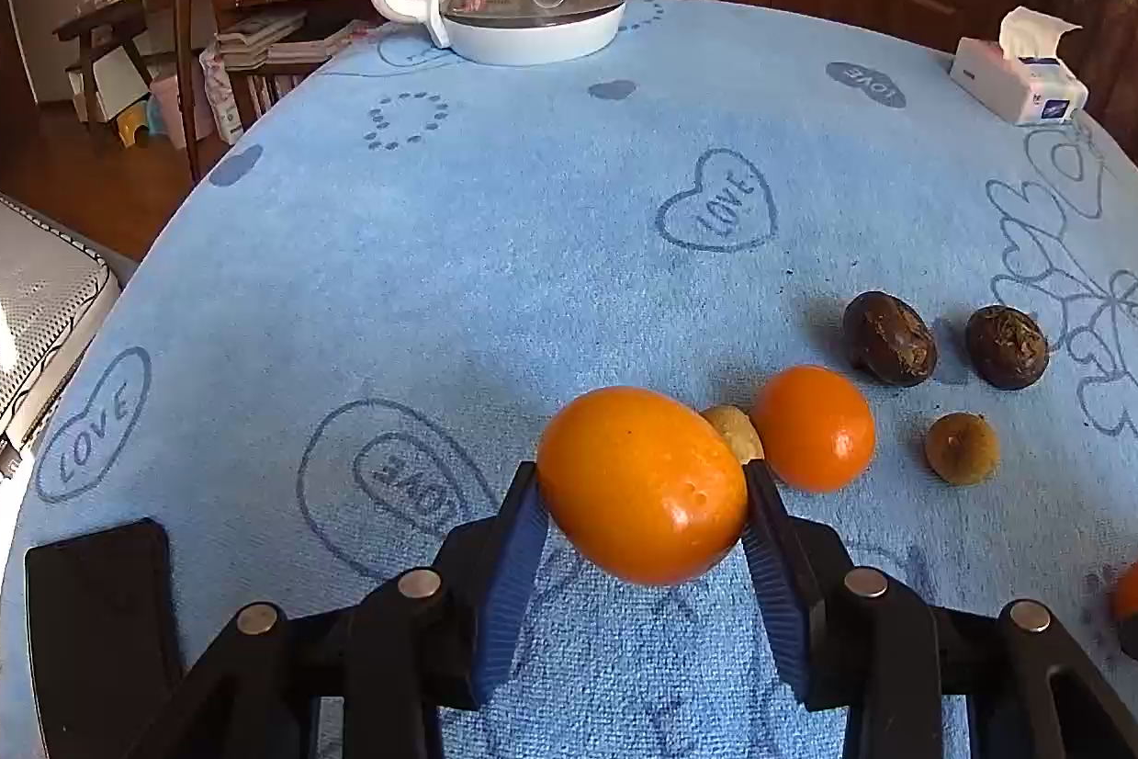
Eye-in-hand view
1. If the picture loses rows of pixels from its top, does the brown wrinkled fruit at (884, 332) outlast the orange at (639, 481)?
No
2. If a divider is placed between the orange at (639, 481) and the brown wrinkled fruit at (884, 332), on which side of it in the image does the brown wrinkled fruit at (884, 332) end up, left or right?
Right
3. If this photo were mirrored left-to-right, would the brown wrinkled fruit at (884, 332) then appear to the right of the orange at (639, 481)?
No
